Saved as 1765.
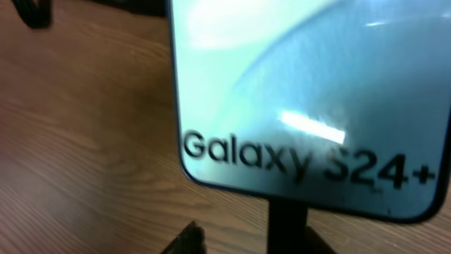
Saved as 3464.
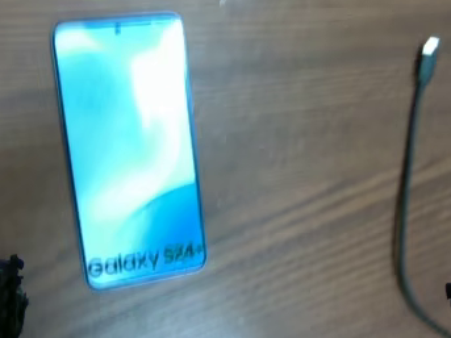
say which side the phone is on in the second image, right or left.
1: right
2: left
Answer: 2: left
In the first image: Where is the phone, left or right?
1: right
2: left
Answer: 1: right
